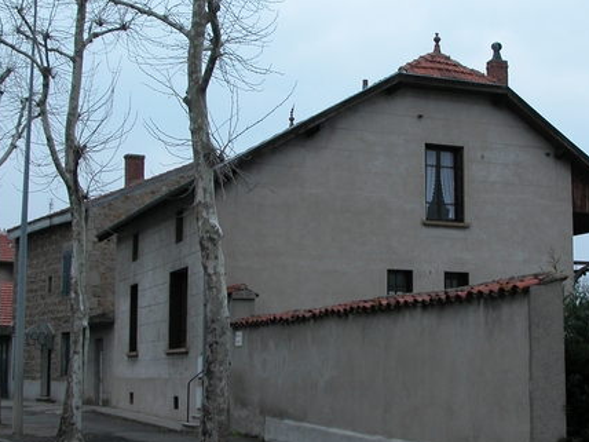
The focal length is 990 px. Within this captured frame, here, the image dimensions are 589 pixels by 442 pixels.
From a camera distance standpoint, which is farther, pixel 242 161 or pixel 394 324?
pixel 242 161

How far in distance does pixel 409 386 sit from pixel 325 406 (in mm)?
2797

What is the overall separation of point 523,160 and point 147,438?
11.2 m

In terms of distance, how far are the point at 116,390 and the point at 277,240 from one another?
10.2m

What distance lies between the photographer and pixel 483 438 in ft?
39.8

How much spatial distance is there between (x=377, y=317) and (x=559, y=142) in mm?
11317

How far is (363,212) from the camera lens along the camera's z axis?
22.7 meters

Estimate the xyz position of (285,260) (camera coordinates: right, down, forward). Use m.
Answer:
(-0.19, 0.88, 21.83)

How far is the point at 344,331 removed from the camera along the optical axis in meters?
15.9

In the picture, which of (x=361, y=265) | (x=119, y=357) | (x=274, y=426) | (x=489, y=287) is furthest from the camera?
(x=119, y=357)

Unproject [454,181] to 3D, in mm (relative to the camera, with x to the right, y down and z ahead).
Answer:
(3899, -970, 23866)

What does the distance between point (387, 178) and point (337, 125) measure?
1690mm

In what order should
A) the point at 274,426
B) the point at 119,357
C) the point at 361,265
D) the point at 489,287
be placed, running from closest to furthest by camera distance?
the point at 489,287
the point at 274,426
the point at 361,265
the point at 119,357

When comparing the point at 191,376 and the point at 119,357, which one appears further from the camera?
the point at 119,357

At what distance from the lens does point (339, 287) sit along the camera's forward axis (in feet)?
73.2

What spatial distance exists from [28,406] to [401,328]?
71.5ft

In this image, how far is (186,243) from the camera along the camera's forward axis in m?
23.7

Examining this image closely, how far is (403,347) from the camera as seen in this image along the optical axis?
1415cm

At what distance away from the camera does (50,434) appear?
21.7 m

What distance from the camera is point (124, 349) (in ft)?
95.3

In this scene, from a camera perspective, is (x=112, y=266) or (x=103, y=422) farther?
(x=112, y=266)

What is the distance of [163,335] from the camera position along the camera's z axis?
25.4 metres

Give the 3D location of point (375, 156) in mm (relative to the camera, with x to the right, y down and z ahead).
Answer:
(1873, -1503, 22921)
